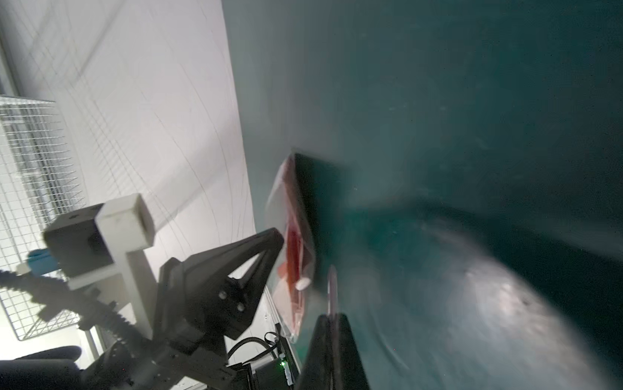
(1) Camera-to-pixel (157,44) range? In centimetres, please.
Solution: 53.5 centimetres
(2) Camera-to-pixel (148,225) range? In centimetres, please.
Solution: 17.2 centimetres
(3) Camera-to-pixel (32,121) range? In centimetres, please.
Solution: 49.0 centimetres
